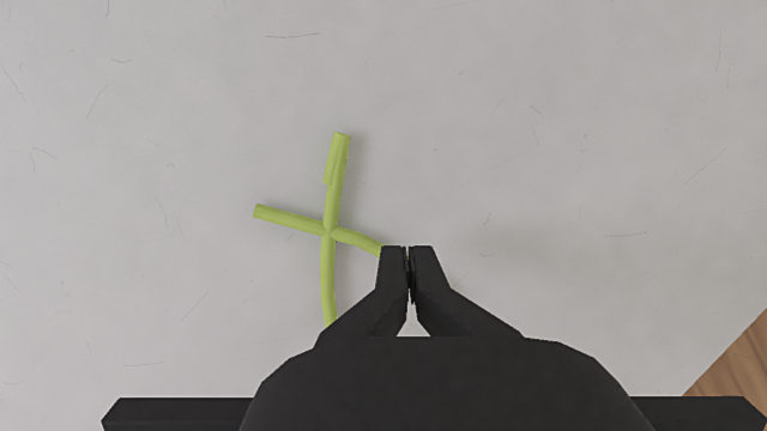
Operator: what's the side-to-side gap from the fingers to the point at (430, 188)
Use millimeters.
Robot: right: 12 millimeters
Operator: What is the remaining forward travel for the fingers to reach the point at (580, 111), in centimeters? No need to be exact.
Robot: 3 centimeters
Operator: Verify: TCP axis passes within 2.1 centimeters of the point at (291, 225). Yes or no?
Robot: no
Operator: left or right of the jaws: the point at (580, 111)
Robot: right
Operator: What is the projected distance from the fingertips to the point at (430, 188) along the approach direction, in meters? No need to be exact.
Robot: 0.03 meters
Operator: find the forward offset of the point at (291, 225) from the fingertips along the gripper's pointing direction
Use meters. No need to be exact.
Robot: 0.02 meters
